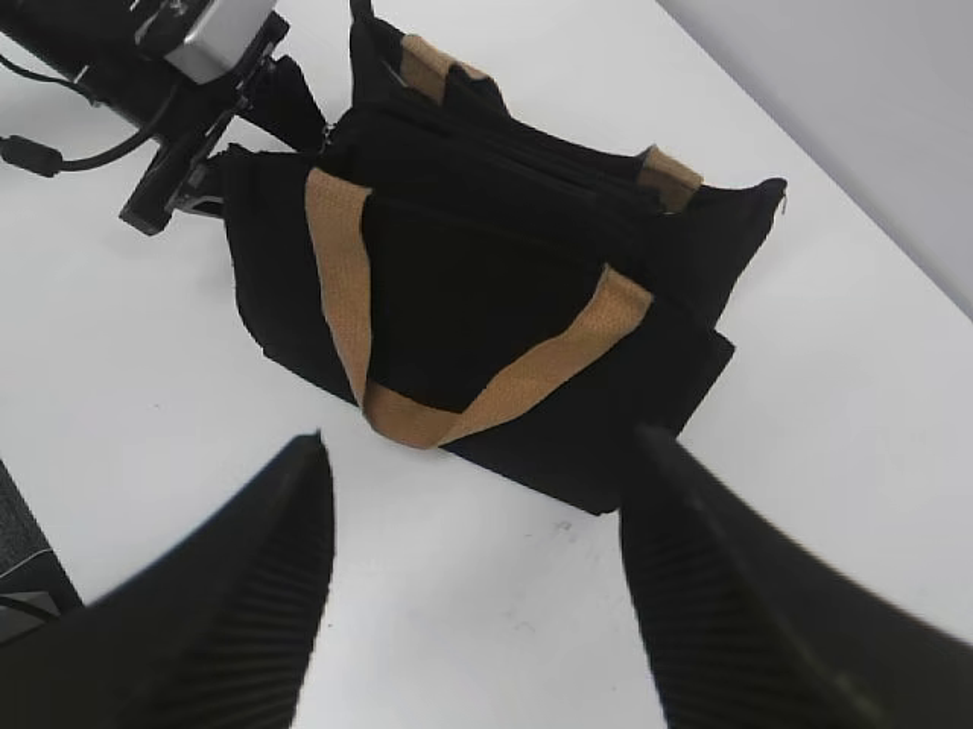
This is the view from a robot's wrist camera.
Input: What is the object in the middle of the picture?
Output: A fabric tote bag
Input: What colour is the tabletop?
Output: The tabletop is white.
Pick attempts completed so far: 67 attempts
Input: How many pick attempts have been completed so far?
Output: So far, 67 attempts have been completed.
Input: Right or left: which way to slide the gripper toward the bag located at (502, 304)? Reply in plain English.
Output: Right, I think.
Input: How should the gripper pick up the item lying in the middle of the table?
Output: Close the fingers on one of its strap handles and lift gently.
